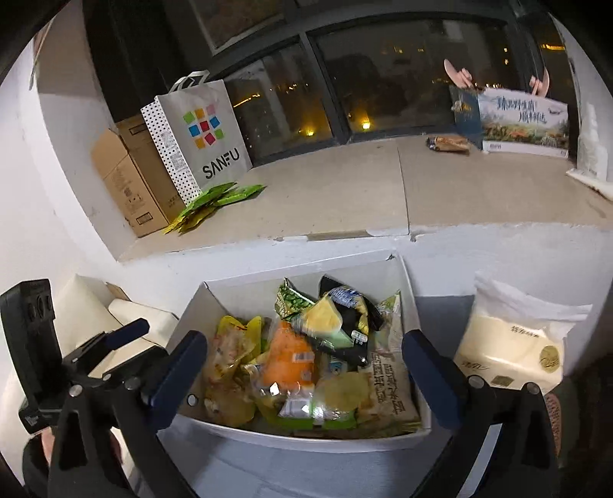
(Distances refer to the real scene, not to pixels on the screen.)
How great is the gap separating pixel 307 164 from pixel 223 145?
338mm

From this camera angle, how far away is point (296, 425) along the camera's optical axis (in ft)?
0.645

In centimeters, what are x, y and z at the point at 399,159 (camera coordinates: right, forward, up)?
(22.0, 46.0, 23.7)

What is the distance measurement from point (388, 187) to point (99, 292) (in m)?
1.455

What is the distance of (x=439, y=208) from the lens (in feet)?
0.904

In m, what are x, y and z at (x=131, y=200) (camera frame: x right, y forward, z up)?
(-0.573, 0.620, 0.217)

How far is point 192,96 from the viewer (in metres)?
0.562

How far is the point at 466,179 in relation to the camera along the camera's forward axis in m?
0.312

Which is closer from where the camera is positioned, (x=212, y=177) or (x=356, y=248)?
(x=356, y=248)

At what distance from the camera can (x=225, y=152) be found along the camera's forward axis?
29.11 inches

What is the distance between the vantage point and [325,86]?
590mm

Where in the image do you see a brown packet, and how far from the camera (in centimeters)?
(448, 144), 40.3 centimeters

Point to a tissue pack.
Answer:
[513, 345]

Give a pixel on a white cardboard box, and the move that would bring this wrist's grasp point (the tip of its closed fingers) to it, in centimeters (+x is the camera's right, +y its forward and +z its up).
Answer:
[406,280], offset (10.6, 9.4, 2.1)

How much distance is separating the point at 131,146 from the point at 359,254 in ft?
2.307

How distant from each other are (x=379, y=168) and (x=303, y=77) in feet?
1.563

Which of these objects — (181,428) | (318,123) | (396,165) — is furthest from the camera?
(318,123)

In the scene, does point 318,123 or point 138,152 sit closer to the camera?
point 138,152

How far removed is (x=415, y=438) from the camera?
118 mm

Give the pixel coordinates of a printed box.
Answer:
(521, 123)

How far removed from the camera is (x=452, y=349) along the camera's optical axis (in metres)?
0.249

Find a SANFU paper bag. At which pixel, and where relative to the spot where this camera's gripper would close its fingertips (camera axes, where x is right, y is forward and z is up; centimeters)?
(203, 134), offset (-32.6, 51.7, 46.8)

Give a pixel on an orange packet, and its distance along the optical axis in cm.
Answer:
[287,356], 24.5 cm
